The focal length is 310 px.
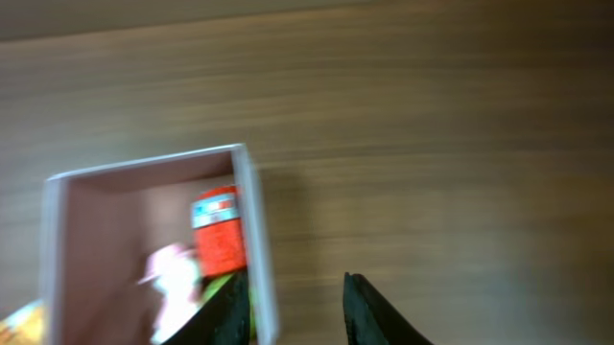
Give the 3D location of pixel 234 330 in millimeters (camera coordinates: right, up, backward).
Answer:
(-17, -38, -74)

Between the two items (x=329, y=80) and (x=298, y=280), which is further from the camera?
(x=329, y=80)

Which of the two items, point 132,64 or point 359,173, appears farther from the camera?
point 132,64

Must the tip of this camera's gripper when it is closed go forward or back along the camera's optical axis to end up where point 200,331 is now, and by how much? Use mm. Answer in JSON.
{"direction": "back", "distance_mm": 36}

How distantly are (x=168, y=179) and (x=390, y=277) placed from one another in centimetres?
28.6

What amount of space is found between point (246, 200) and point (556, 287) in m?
0.37

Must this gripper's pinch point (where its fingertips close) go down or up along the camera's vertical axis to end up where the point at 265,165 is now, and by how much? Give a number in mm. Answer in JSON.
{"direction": "up", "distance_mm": 43}

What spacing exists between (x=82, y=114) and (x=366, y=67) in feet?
1.31

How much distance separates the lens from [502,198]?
383 mm

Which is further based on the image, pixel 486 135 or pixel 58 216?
pixel 486 135

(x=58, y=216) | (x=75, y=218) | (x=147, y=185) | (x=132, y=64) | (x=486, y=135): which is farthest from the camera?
(x=132, y=64)

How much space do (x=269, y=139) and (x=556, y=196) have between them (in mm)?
368

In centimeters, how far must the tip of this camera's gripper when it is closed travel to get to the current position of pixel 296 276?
28.2

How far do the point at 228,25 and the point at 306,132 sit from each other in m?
0.21

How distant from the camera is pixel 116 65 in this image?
0.45 m

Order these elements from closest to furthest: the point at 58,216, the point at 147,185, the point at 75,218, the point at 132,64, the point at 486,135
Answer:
the point at 58,216
the point at 75,218
the point at 147,185
the point at 486,135
the point at 132,64

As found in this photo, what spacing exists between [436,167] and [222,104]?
0.29 m

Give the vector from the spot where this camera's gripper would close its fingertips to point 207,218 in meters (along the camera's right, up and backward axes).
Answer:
(-0.096, -0.012, -0.216)

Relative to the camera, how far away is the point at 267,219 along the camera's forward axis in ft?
1.25

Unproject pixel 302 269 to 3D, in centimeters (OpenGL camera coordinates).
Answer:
(-0.2, -11.5, -36.4)

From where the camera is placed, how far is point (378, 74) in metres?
0.43

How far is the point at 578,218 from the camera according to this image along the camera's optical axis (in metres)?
0.38

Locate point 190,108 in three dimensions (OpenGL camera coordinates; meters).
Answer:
(-0.155, 0.086, -0.424)

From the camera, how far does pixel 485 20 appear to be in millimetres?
456

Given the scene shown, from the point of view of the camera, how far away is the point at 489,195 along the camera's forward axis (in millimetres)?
384

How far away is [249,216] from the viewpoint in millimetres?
297

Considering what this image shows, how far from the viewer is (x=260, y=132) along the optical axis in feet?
1.35
